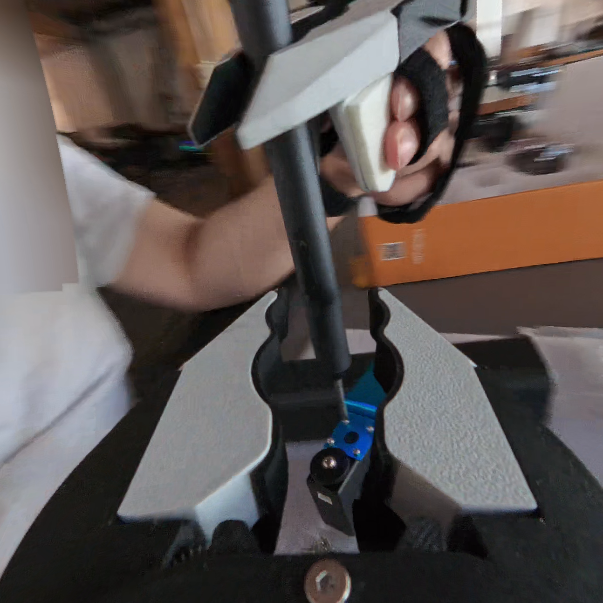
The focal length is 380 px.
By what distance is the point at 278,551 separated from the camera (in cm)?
19.8

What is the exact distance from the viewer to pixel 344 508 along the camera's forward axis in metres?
0.173

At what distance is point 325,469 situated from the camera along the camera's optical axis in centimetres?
17.6

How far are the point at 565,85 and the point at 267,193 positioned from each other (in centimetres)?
55.6

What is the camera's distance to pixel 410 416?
0.077m

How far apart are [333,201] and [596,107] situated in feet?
1.905

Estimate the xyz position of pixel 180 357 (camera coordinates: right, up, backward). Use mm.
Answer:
(-112, -55, -364)

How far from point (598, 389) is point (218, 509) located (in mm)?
275

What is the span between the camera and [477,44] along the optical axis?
17.8 centimetres

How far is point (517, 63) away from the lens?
284.1 cm

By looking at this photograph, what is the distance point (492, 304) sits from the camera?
352 millimetres

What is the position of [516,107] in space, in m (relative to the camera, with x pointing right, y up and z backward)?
(0.724, 0.639, -1.231)

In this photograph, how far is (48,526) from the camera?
6.3 cm

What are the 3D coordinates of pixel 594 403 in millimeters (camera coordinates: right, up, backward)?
(192, -68, -225)

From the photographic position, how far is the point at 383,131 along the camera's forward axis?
5.81 inches
